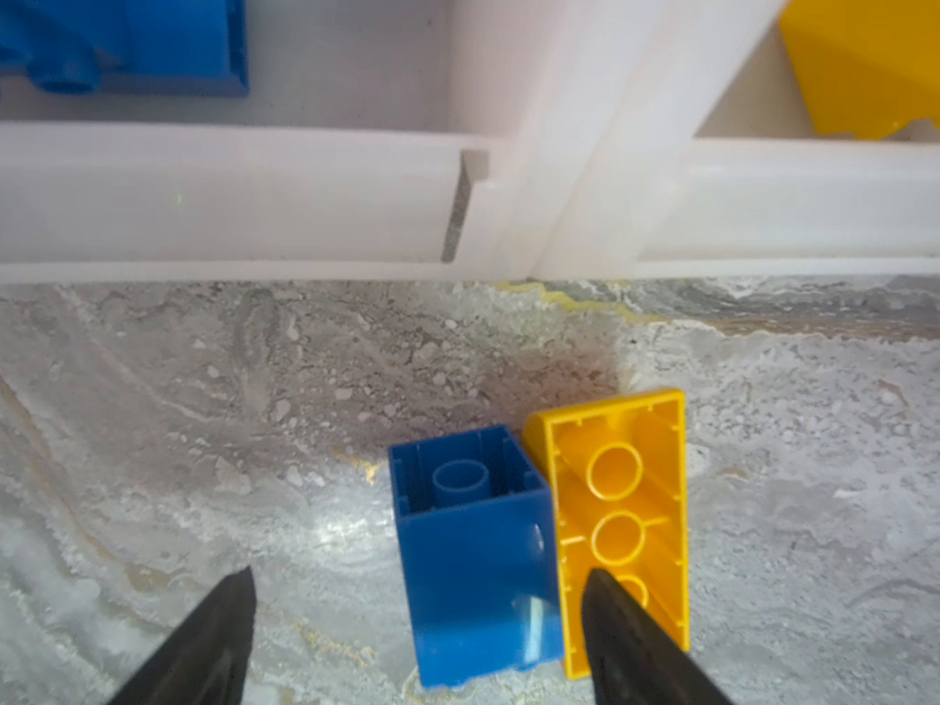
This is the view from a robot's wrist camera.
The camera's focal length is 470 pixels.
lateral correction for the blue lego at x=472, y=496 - Right
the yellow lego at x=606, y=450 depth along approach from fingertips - 2.0 centimeters
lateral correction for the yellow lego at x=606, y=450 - Right
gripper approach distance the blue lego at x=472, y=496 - 1.0 centimeters
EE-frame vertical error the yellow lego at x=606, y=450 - 1.7 centimeters up
